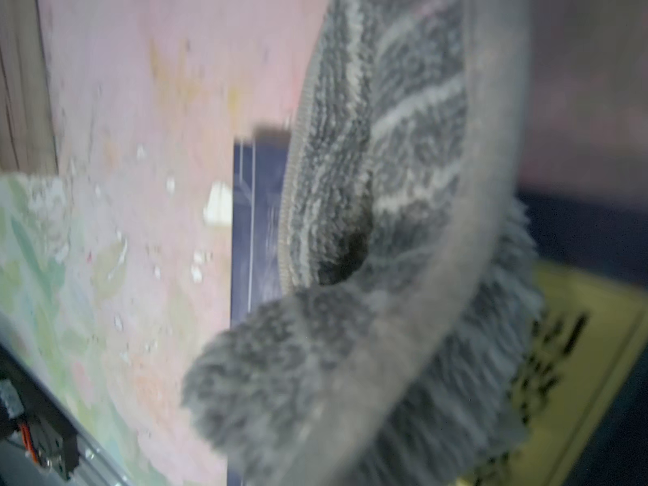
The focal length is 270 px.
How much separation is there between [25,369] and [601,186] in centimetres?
45.7

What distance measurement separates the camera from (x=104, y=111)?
0.473ft

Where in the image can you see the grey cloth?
(397,252)

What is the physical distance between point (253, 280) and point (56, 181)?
166 millimetres

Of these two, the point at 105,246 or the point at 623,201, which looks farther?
the point at 105,246

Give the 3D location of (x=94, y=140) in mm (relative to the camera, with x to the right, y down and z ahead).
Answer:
(-119, -50, 153)

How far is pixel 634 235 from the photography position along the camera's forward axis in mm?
57

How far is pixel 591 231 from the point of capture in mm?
60

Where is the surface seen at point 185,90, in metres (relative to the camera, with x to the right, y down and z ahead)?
(-0.055, -0.057, 0.116)

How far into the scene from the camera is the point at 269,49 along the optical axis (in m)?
0.094

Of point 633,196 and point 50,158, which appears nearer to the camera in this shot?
point 633,196

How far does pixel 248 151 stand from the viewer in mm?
97

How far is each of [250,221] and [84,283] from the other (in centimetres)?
16.7

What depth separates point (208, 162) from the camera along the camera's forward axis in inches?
4.64

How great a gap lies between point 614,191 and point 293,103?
91 mm

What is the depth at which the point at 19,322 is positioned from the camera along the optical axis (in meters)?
0.275

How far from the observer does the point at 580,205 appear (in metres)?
0.061

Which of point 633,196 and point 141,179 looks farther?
point 141,179
